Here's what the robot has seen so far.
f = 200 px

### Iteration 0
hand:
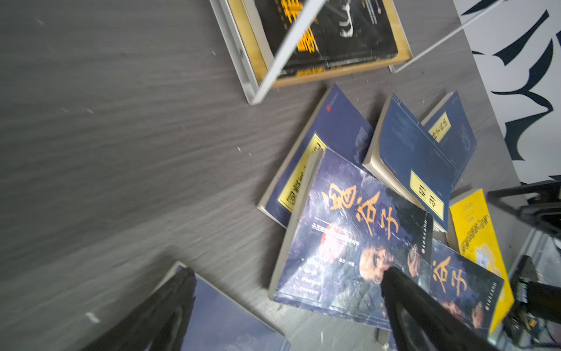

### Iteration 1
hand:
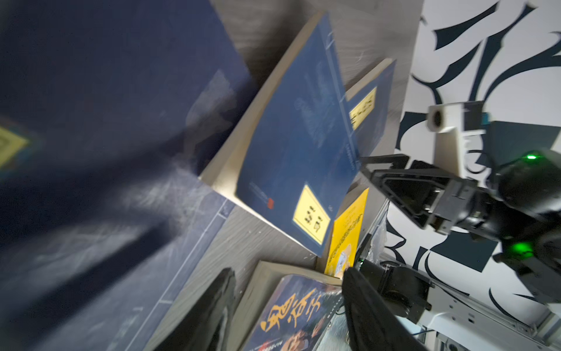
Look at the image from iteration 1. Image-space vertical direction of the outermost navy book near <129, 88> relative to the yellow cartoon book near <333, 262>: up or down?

Up.

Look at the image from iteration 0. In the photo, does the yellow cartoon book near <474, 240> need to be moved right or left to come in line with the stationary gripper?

Left.

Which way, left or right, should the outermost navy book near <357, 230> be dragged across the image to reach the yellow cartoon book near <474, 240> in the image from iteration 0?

Right.

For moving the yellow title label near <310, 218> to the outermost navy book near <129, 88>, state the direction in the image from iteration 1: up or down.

Up.

